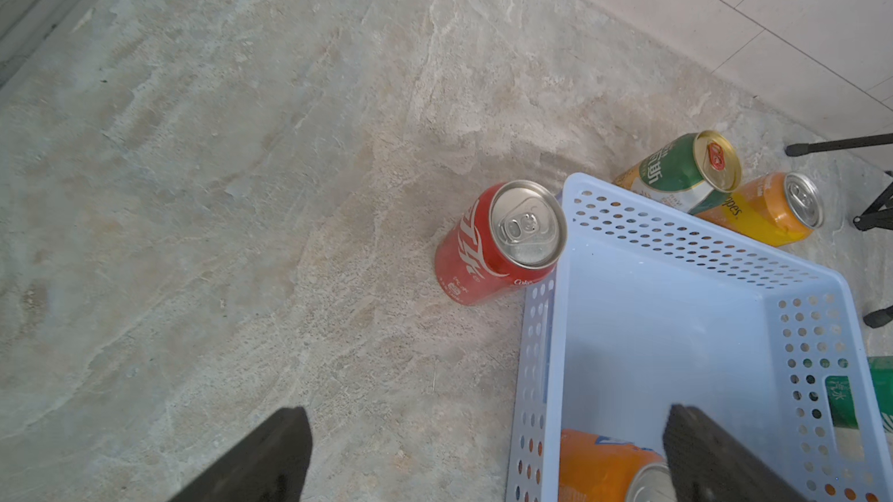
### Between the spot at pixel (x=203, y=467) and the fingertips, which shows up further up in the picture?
the fingertips

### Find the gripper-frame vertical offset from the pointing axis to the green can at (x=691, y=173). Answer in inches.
down 1.5 in

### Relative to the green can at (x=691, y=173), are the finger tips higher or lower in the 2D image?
lower

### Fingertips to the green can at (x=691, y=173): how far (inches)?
11.4 in

